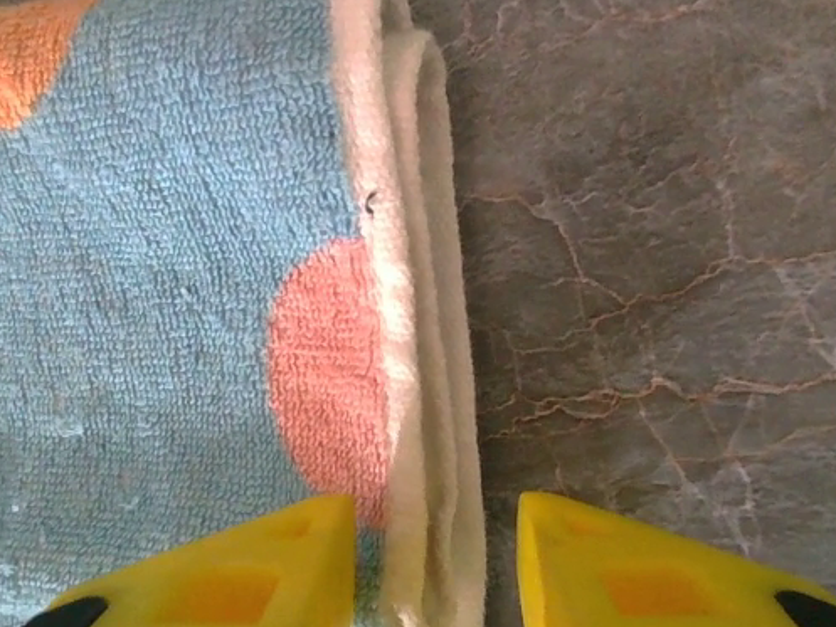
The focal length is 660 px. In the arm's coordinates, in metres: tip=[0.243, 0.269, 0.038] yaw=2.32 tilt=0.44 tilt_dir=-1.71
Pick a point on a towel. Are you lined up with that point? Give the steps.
Towel: at (179, 323)
Going straight down, the gripper lands at: (445, 510)
Error right in the image ~ -0.046 m
Error up in the image ~ 0.025 m
Image right, in the arm's axes = (cos(yaw), sin(yaw)) = (cos(2.32), sin(2.32)) = (-0.681, 0.732)
Image up, in the arm's axes = (-sin(yaw), cos(yaw)) = (-0.732, -0.681)
Move = error right * image right + error up * image up = -0.046 * (-0.681, 0.732) + 0.025 * (-0.732, -0.681) = (0.013, -0.051) m
Goal = tip + move = (0.243, 0.269) + (0.013, -0.051) = (0.256, 0.218) m
Distance to move = sqrt(0.013**2 + (-0.051)**2) = 0.053 m
Lined up (within 0.02 m)? 0.053 >= 0.02, so no
